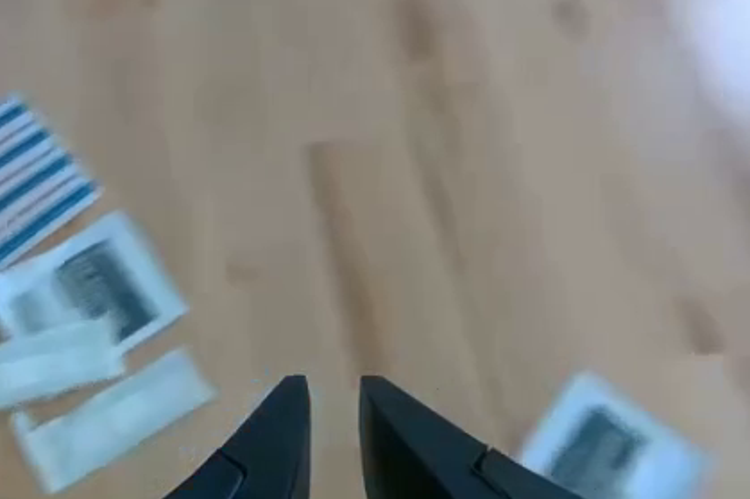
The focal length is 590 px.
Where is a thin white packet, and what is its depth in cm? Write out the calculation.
Position in the image: (61, 358)
Edge pixels: (21, 339), (37, 399)
Apparent span = √((37 − 21)² + (399 − 339)²) = 62 px
Real span ≈ 2.2 cm
Depth = focal length × real span ÷ apparent span = 590 × 2.2 ÷ 62 = 20.9 cm
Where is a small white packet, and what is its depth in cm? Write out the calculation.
Position in the image: (97, 278)
Edge pixels: (16, 337), (156, 261)
Apparent span = √((156 − 16)² + (337 − 261)²) = 159 px
Real span ≈ 5.5 cm
Depth = focal length × real span ÷ apparent span = 590 × 5.5 ÷ 159 = 20.4 cm
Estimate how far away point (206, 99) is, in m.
0.232
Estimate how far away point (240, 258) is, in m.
0.213
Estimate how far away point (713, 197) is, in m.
0.223
